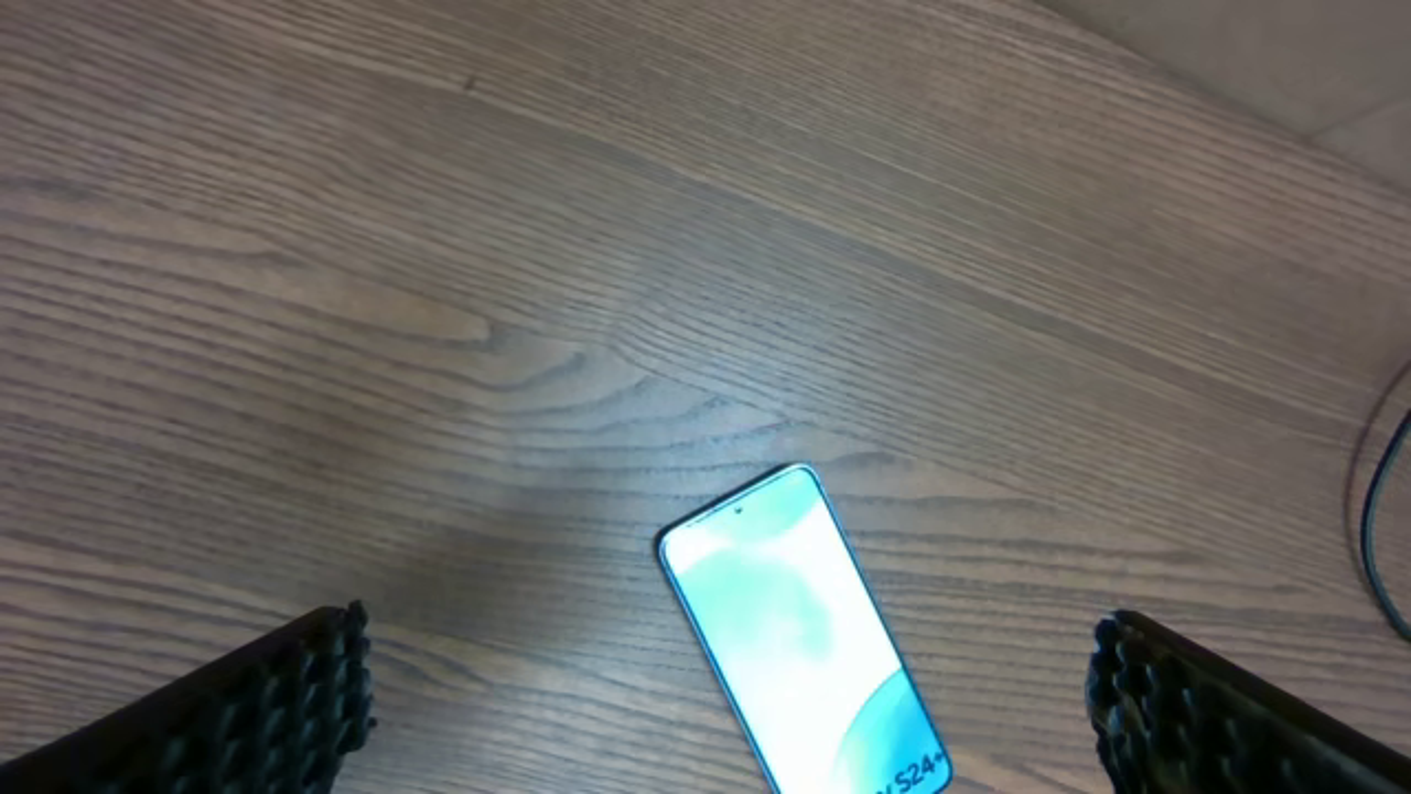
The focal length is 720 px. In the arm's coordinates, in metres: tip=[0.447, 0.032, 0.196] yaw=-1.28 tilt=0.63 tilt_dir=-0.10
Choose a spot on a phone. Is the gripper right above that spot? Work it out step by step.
Phone: at (757, 559)
Going straight down, the gripper lands at: (569, 537)
Offset right in the picture ≈ 0.076 m
Offset up in the picture ≈ -0.009 m
Picture right, in the arm's axes = (cos(yaw), sin(yaw)) = (cos(-1.28), sin(-1.28)) = (0.287, -0.958)
Picture up, in the arm's axes = (-sin(yaw), cos(yaw)) = (0.958, 0.287)
Move = offset right × picture right + offset up × picture up = 0.076 × (0.287, -0.958) + (-0.009) × (0.958, 0.287) = (0.013, -0.075) m
Goal = tip + move = (0.447, 0.032) + (0.013, -0.075) = (0.460, -0.043) m
Distance to move = √(0.013² + (-0.075)²) = 0.076 m
Lined up (within 0.02 m)? 0.076 ≥ 0.02, so no
